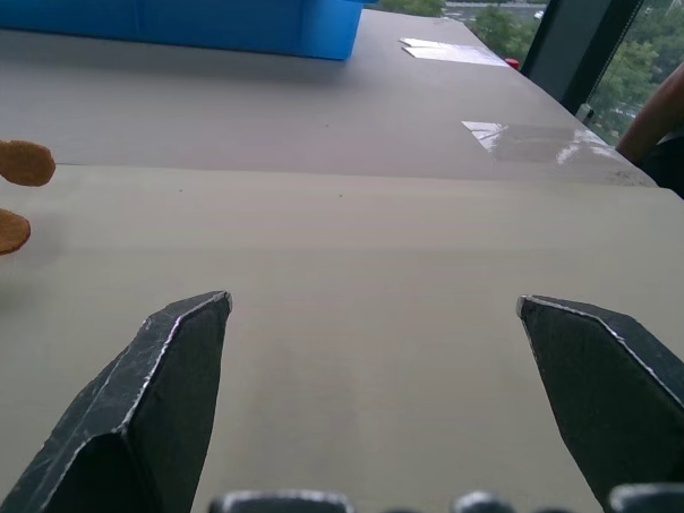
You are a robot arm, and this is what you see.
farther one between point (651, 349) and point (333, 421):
point (333, 421)
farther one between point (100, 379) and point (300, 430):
point (300, 430)
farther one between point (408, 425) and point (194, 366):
point (408, 425)
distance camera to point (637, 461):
66 mm
